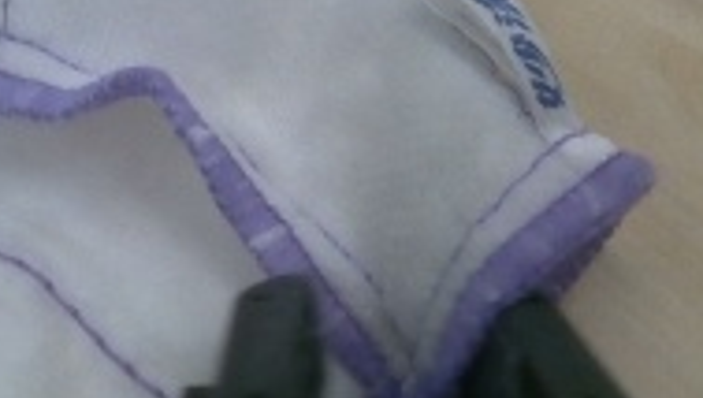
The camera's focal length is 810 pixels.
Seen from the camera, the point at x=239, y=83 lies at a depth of 0.116 metres.
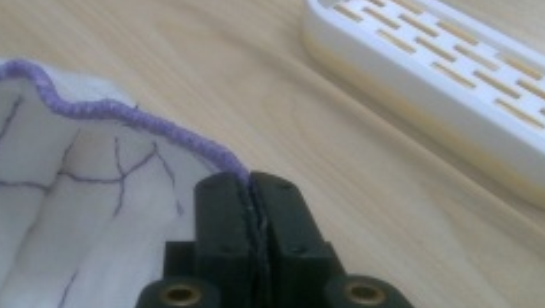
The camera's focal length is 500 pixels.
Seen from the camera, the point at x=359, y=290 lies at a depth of 0.073 metres.
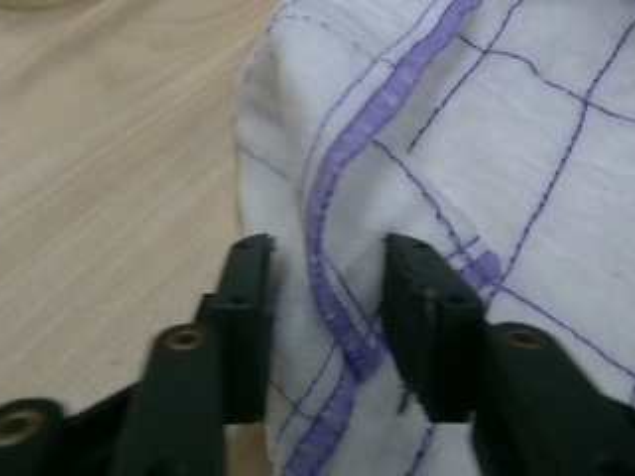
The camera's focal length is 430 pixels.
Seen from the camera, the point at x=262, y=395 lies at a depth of 0.074 metres.
